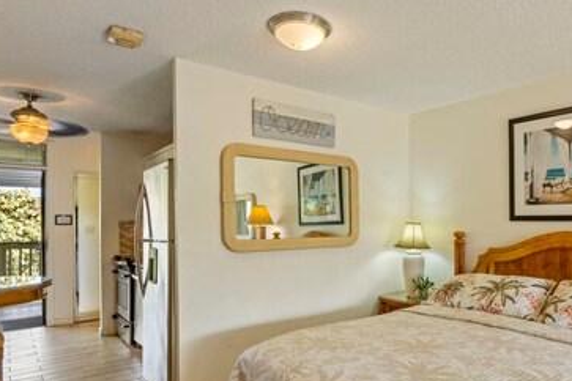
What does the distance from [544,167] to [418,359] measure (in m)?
1.87

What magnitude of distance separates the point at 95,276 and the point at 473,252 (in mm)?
4897

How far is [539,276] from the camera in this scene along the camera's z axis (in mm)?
2600

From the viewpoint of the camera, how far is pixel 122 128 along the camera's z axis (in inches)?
197

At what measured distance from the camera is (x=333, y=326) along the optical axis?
7.58 feet

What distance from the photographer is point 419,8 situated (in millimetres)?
2016

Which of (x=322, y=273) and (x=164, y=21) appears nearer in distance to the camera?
(x=164, y=21)

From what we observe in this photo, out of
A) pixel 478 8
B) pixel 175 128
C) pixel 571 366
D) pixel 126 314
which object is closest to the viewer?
pixel 571 366

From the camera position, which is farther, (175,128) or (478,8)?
(175,128)

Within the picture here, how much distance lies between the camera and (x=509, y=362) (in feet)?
5.14

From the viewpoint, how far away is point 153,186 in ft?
11.1

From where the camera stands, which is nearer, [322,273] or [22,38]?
[22,38]

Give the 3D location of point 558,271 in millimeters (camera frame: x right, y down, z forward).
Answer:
(1889, 558, 2505)

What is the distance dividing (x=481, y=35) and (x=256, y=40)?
4.21 feet

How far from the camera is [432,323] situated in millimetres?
2300

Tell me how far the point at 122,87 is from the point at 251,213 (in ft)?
4.66

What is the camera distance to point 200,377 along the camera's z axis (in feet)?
9.28

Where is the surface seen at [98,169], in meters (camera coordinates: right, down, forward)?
(-2.33, -0.24, 6.02)

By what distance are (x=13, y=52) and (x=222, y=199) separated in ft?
4.83

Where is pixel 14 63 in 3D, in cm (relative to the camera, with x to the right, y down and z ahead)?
(-167, -79, 314)

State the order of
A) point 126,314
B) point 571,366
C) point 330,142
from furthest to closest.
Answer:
point 126,314
point 330,142
point 571,366

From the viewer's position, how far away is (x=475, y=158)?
10.7 ft

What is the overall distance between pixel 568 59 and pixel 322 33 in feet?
5.31
